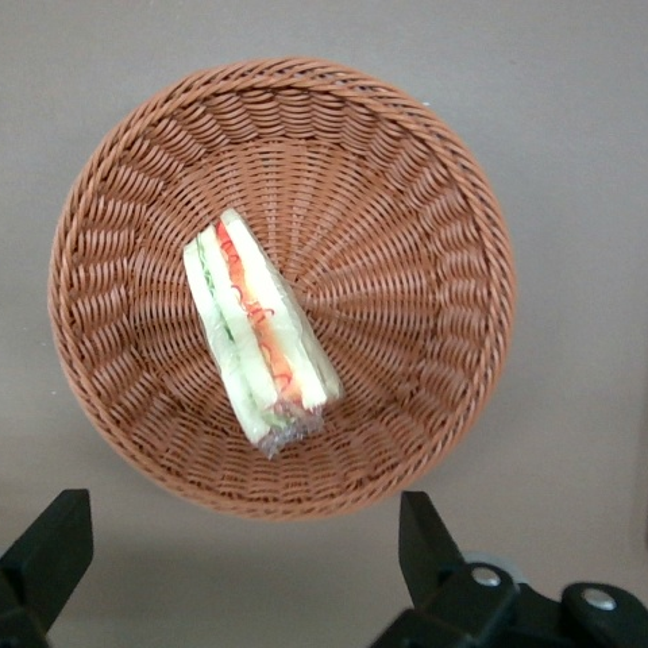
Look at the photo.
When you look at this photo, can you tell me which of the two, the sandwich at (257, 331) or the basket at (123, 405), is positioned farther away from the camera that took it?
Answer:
basket
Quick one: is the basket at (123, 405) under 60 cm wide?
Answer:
Yes.
